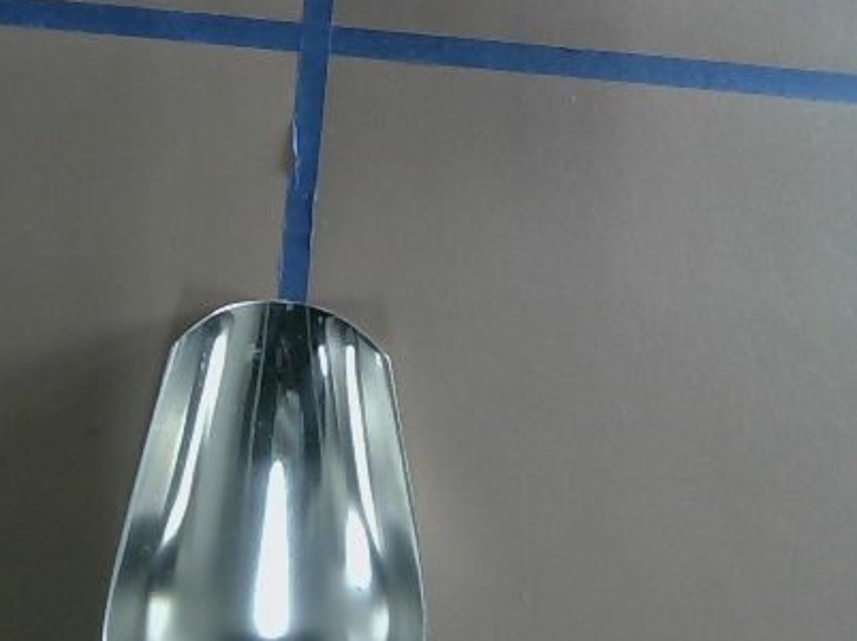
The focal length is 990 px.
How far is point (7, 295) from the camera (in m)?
0.33
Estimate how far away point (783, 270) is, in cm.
34.2
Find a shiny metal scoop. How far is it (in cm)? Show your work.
Pixel: (263, 537)
Endpoints: (127, 514), (413, 514)
Size in pixels = 413 - 127 = 286 px
Real size ≈ 9.0 cm
Depth = focal length * real size / size in pixels = 990 * 9.0 / 286 = 31.2 cm
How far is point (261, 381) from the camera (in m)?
0.32
